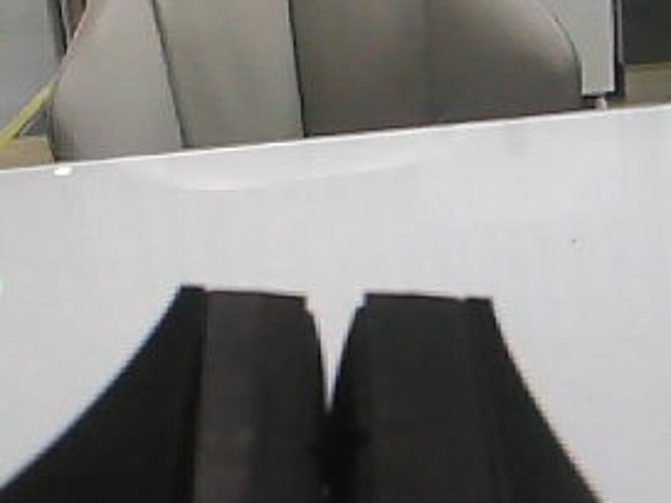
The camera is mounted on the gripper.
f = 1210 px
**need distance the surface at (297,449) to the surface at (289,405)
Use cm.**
Best guess: 0.6 cm.

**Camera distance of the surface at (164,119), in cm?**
Approximately 110.6 cm.

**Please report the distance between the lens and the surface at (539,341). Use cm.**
Around 58.5 cm.

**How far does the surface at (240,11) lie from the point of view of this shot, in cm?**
Estimated at 114.2 cm.

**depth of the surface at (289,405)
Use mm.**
Depth: 102 mm.

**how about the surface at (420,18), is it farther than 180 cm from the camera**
No.

